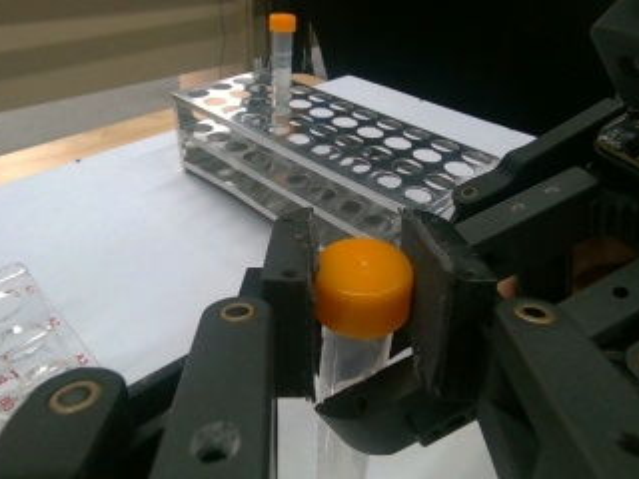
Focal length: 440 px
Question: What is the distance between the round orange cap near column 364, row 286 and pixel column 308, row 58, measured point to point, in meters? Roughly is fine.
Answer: Looks like 1.56 meters.

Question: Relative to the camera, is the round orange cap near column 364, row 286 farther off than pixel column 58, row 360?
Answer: No.

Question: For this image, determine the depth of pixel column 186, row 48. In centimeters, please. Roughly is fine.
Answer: The camera is 156 centimeters from pixel column 186, row 48.

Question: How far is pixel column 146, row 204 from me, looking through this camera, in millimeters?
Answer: That's 349 millimeters.

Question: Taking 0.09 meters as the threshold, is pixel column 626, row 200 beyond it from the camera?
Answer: Yes.

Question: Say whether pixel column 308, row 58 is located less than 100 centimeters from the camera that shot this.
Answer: No.

